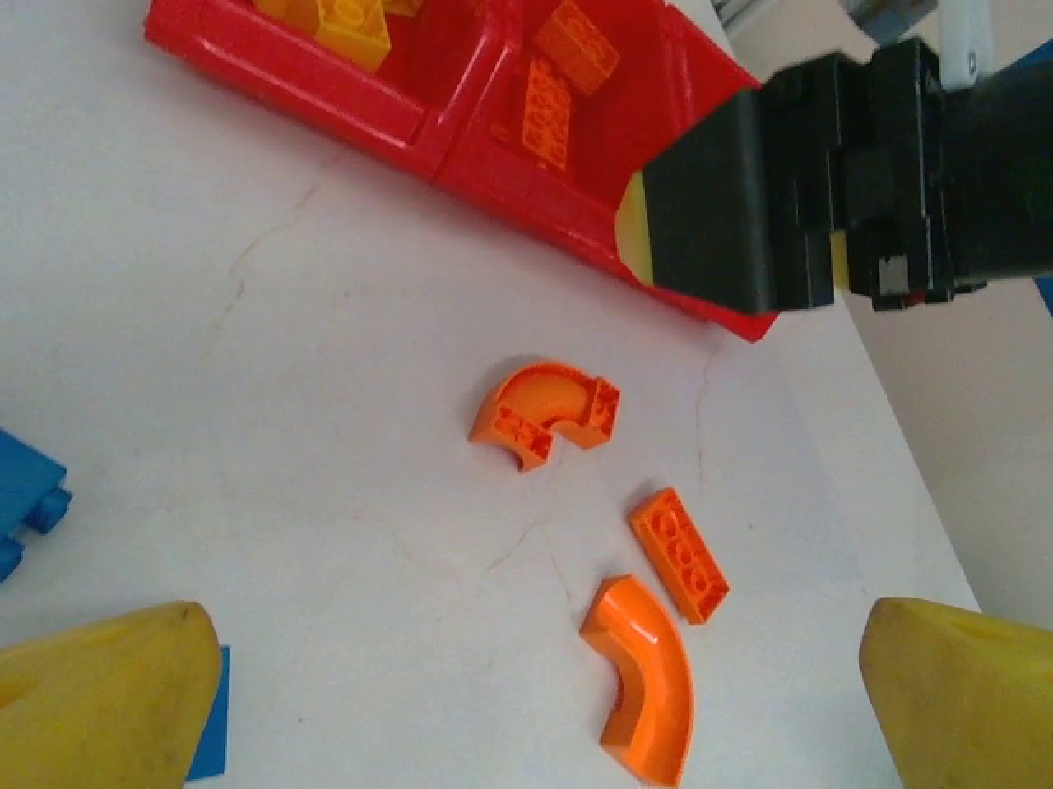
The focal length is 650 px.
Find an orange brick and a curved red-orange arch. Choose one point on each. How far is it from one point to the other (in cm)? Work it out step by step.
Orange brick: at (663, 526), depth ~ 33.0 cm
Curved red-orange arch: at (550, 398), depth ~ 31.3 cm
Gap across the image ~ 8.8 cm
Depth gap = 33.0 - 31.3 = 1.7 cm
Straight-line distance = sqrt(gap across the image**2 + depth gap**2) = sqrt(8.8**2 + 1.7**2) = 9.0 cm
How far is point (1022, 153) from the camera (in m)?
0.153
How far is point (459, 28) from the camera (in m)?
0.288
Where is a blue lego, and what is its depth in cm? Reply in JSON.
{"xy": [35, 502], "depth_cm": 16.1}
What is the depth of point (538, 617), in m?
0.278
